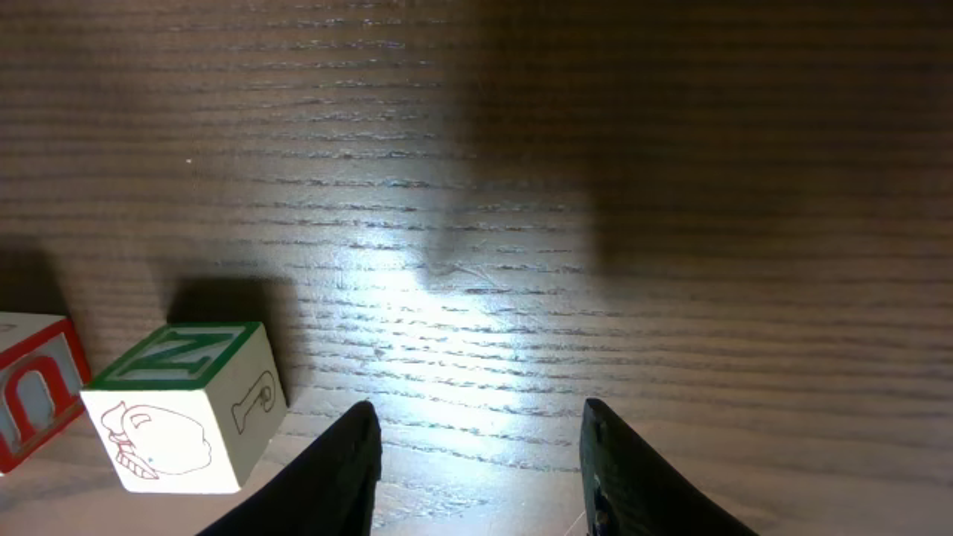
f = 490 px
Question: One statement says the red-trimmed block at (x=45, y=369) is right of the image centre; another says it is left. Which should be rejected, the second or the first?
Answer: The first

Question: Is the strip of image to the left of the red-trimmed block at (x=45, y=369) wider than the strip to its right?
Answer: No

